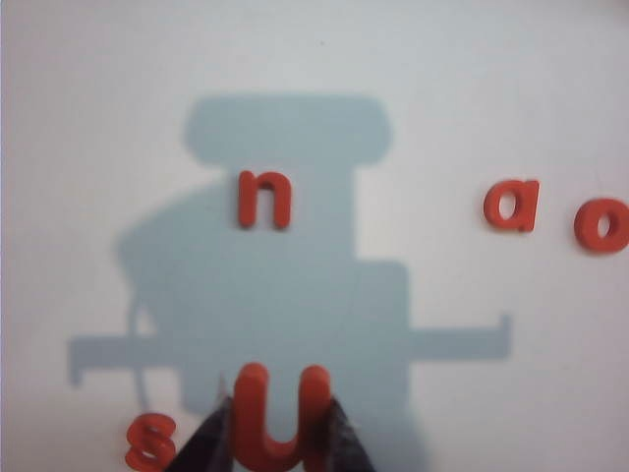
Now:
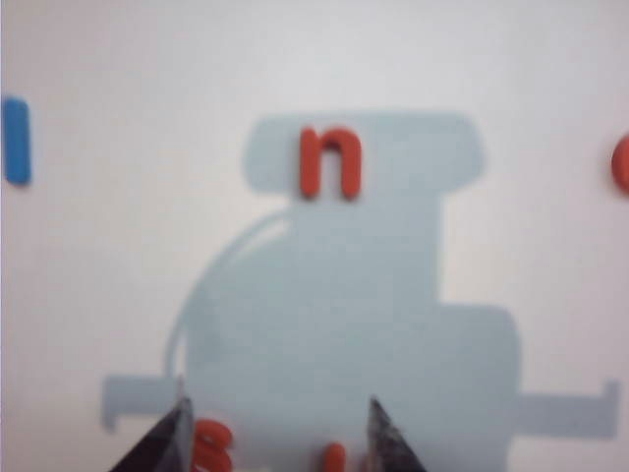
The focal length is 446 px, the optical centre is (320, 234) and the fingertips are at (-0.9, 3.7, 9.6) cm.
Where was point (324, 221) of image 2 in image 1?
[261, 246]
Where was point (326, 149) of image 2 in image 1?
[261, 188]
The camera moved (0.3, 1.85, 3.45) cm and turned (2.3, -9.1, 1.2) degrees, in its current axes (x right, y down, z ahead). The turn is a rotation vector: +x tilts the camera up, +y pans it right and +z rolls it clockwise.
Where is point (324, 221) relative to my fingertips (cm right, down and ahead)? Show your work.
Same point in image 1: (261, 246)
Lens distortion: small
With the camera's turn undone = (261, 246) rotated by (-2.3, 9.1, -1.2) degrees = (333, 264)
Disparity in y = 264 - 221 = 43 px
Pixels from centre = 264 - 234 = 30 px
Depth = (focal length × move down - pixels from centre × move ahead) / disparity = (446 × 1.85 - 30 × 3.45) / 43 = (825.1 - 103.5) / 43 = 721.6 / 43 = 16.8 cm
Right of the camera = (x - centre x) × depth / focal length = (324 - 320) × 16.8 / 446 = 0.2 cm
Down from the camera = (y - centre y) × depth / focal length = (221 - 234) × 16.8 / 446 = -0.5 cm
Offset = (right, down, depth) - fingertips = (0.2, -0.5, 16.8) - (-0.9, 3.7, 9.6) = (1.1, -4.2, 7.2) cm
Would the fingertips close on that exact spot? no
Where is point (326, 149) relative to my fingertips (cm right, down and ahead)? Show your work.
Same point in image 1: (261, 188)
Lens distortion: small
With the camera's turn undone = (261, 188) rotated by (-2.3, 9.1, -1.2) degrees = (332, 207)
Disparity in y = 207 - 149 = 58 px
Pixels from centre = 207 - 234 = -27 px
Depth = (focal length × move down - pixels from centre × move ahead) / disparity = (446 × 1.85 - (-27) × 3.45) / 58 = (825.1 - (-93.15)) / 58 = 918.25 / 58 = 15.8 cm
Right of the camera = (x - centre x) × depth / focal length = (326 - 320) × 15.8 / 446 = 0.2 cm
Down from the camera = (y - centre y) × depth / focal length = (149 - 234) × 15.8 / 446 = -3.0 cm
Offset = (right, down, depth) - fingertips = (0.2, -3.0, 15.8) - (-0.9, 3.7, 9.6) = (1.1, -6.7, 6.2) cm
Would the fingertips close on that exact spot? no
